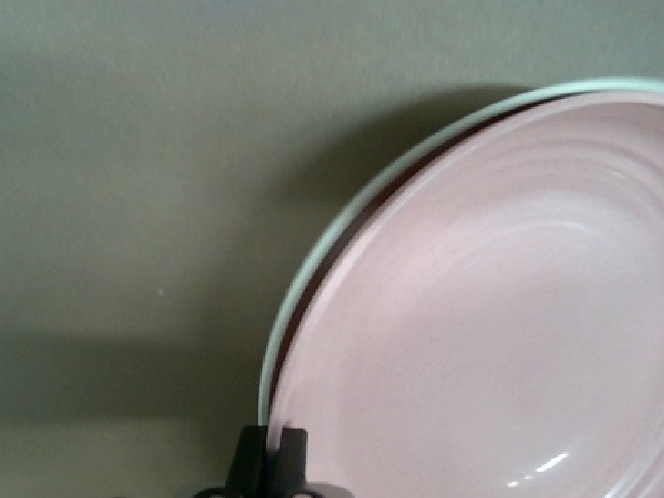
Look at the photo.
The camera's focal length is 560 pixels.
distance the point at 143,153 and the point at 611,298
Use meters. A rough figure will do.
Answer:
Around 0.17 m
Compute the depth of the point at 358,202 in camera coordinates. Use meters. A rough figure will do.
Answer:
Around 0.18 m
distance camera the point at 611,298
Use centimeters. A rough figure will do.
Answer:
Around 20 cm
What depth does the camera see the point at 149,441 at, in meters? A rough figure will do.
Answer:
Around 0.20 m
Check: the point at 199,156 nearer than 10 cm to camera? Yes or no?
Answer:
No
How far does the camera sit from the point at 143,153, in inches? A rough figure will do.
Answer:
Around 7 in
